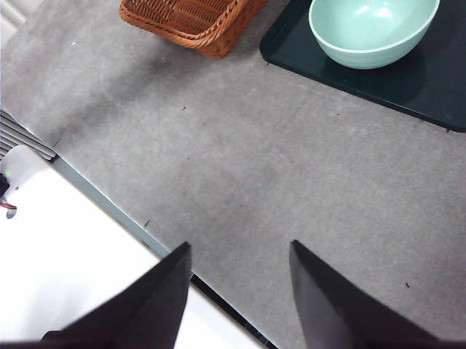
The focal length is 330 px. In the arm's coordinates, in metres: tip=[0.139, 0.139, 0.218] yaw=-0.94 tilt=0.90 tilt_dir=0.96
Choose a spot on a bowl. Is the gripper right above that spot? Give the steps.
Bowl: pixel (373, 30)
Where the gripper would land: (324, 302)
Error right in the image ≈ 0.087 m
Error up in the image ≈ 0.283 m
Image right, in the arm's axes = (cos(yaw), sin(yaw)) = (cos(-0.94), sin(-0.94)) = (0.590, -0.808)
Image up, in the arm's axes = (-sin(yaw), cos(yaw)) = (0.808, 0.590)
Move = error right × image right + error up × image up = 0.087 × (0.590, -0.808) + 0.283 × (0.808, 0.590) = (0.280, 0.097) m
Goal = tip + move = (0.139, 0.139) + (0.280, 0.097) = (0.419, 0.236) m
Distance to move = √(0.280² + 0.097²) = 0.296 m
Lined up (within 0.02 m)? 0.296 ≥ 0.02, so no
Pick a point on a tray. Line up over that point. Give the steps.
Tray: pixel (437, 81)
Where the gripper would land: (324, 302)
Error right in the image ≈ 0.133 m
Error up in the image ≈ 0.201 m
Image right, in the arm's axes = (cos(yaw), sin(yaw)) = (cos(-0.94), sin(-0.94)) = (0.590, -0.808)
Image up, in the arm's axes = (-sin(yaw), cos(yaw)) = (0.808, 0.590)
Move = error right × image right + error up × image up = 0.133 × (0.590, -0.808) + 0.201 × (0.808, 0.590) = (0.241, 0.011) m
Goal = tip + move = (0.139, 0.139) + (0.241, 0.011) = (0.380, 0.150) m
Distance to move = √(0.241² + 0.011²) = 0.241 m
Lined up before moving (within 0.02 m)? 0.241 ≥ 0.02, so no
